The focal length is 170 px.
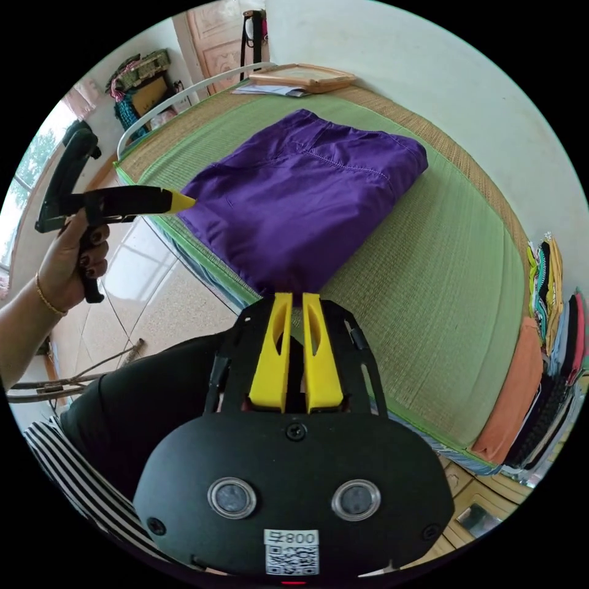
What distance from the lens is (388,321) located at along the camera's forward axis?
313 millimetres

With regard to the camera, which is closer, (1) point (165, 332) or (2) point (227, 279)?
(2) point (227, 279)

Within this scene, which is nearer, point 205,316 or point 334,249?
point 334,249

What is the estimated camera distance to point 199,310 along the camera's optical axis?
1052mm

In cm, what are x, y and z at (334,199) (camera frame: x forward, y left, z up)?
(28.9, -6.8, 18.8)

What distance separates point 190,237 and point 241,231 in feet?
0.449

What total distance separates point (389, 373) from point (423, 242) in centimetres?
32.9

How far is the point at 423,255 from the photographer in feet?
1.150

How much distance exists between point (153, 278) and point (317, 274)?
4.678 ft

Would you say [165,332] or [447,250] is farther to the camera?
[165,332]

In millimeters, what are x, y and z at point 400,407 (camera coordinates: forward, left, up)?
(274, -207, -217)

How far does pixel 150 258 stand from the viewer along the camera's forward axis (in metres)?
1.093

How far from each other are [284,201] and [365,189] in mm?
162

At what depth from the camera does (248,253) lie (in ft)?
0.950

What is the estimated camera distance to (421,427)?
0.863 ft

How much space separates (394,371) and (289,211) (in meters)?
0.367

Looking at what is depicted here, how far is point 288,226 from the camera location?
0.291 metres

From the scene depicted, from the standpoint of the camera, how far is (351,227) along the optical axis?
271mm

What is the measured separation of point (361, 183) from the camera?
28.8 cm

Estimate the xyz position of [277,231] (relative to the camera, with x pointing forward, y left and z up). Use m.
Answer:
(0.292, 0.036, 0.120)

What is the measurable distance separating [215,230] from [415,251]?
444mm
